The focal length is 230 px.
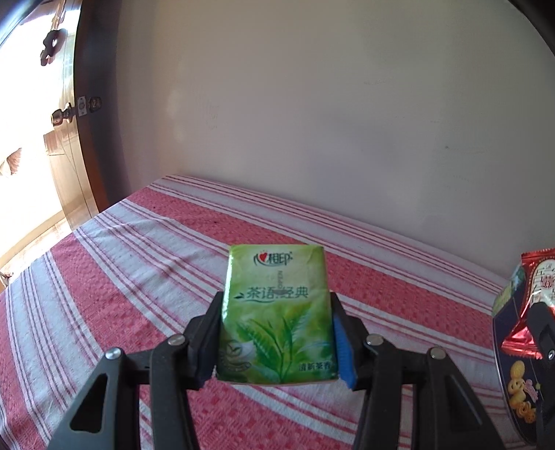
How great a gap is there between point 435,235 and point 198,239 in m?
0.317

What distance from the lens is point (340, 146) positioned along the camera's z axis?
27.9cm

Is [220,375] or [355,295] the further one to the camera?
[355,295]

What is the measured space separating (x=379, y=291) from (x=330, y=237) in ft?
0.307

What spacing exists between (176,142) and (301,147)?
27.6 centimetres

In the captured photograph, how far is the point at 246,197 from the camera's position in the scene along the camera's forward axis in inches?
13.45

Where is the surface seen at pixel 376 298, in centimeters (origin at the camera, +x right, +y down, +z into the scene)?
(9.3, 6.8, 18.7)

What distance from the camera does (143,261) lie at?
21.2cm

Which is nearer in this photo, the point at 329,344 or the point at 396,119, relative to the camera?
the point at 329,344

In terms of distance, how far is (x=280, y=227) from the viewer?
0.278 metres

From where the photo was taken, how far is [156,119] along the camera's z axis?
1.352ft

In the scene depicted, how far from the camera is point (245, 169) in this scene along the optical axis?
0.368m

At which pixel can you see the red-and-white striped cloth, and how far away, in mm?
(117,283), 180 mm

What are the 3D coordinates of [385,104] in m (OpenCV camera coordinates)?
(0.131, -0.150, 0.223)

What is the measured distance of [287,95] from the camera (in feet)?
0.905

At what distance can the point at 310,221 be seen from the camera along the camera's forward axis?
0.292 m

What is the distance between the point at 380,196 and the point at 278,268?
0.233 m

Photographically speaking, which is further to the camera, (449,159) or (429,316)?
(449,159)

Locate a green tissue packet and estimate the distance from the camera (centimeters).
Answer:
[276,313], 9.2 centimeters
